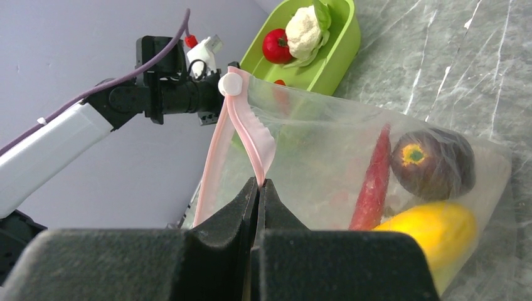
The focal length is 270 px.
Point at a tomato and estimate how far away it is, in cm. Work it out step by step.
Location: (274, 45)
Edges: (270, 31), (280, 64)
Span in the image = sqrt((280 - 270)**2 + (64 - 31)**2) = 34 px
Actual span ~ 8.0 cm
Depth = focal length * actual span / span in the image = 270 * 8.0 / 34 = 63.5 cm
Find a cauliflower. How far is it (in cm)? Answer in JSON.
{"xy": [303, 31], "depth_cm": 55.2}
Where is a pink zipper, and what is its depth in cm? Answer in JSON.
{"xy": [241, 125], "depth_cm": 17.6}
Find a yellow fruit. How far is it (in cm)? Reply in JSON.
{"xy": [426, 232], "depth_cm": 24.4}
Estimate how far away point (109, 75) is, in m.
0.635
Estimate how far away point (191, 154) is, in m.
0.802
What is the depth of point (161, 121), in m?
0.435
